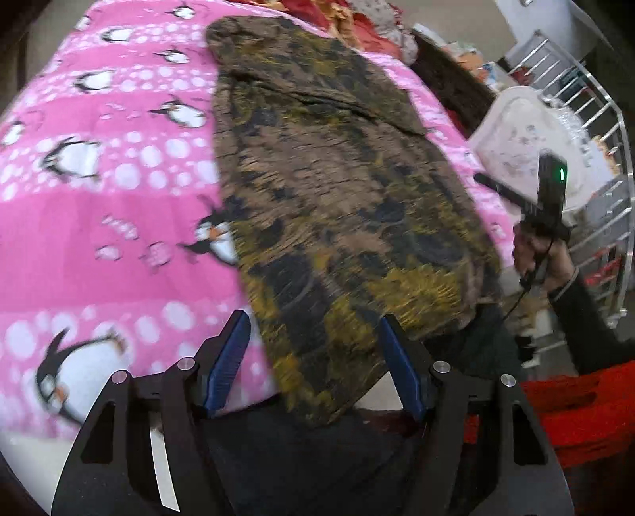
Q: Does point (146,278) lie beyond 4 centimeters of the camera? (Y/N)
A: Y
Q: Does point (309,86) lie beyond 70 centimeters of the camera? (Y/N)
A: N
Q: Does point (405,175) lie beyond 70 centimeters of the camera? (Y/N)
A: N
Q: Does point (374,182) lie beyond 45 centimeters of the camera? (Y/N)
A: N
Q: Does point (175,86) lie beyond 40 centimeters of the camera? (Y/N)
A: N
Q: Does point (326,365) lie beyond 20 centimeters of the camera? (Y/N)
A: N
